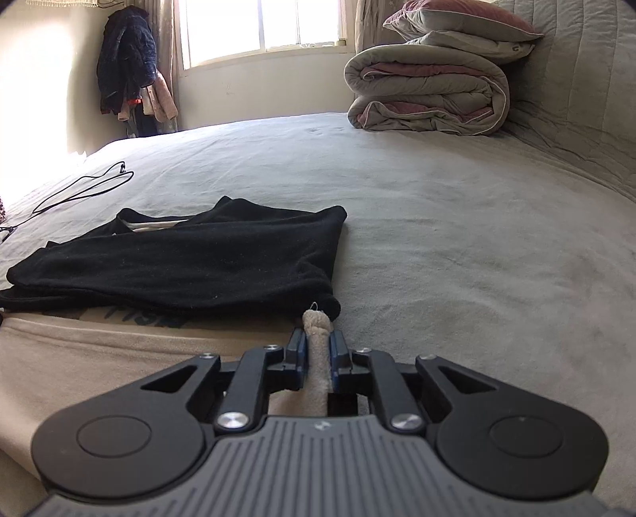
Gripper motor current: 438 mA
Report the depth value at the spot at pixel (x=100, y=257). Reply in plain English.
From the viewpoint of this photo, the spot at pixel (x=100, y=257) is 9.3 inches away.
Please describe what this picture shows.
The picture shows a dark two-fingered gripper holding part of a beige garment on a bed with a light grey cover, with a black garment lying on the bed, folded bedding beyond it, and clothes hanging near a bright window.
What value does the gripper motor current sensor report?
The gripper motor current sensor reports 438 mA.
Is the spot at pixel (x=151, y=469) or is the folded quilt at (x=429, y=92) the farther one from the camera? Reply in plain English.
Measured from the camera, the farther of the spot at pixel (x=151, y=469) and the folded quilt at (x=429, y=92) is the folded quilt at (x=429, y=92).
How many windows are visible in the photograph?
There is one window visible.
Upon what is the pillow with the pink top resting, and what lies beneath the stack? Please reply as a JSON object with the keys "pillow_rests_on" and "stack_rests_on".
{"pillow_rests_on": "folded bedding", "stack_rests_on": "bed"}
